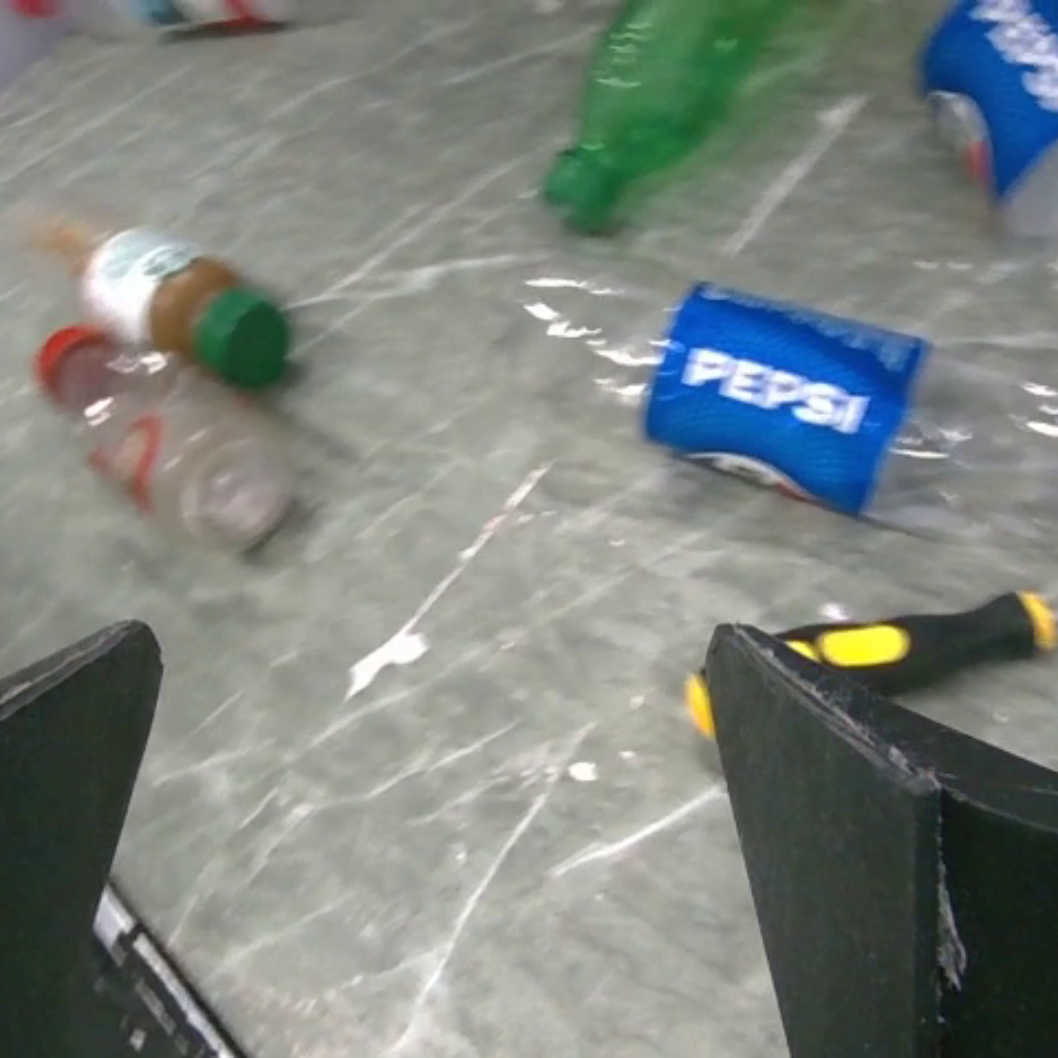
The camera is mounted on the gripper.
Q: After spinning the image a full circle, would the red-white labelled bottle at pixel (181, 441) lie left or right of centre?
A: left
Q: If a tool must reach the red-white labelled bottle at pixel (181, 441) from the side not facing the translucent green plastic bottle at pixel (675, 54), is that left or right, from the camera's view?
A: left
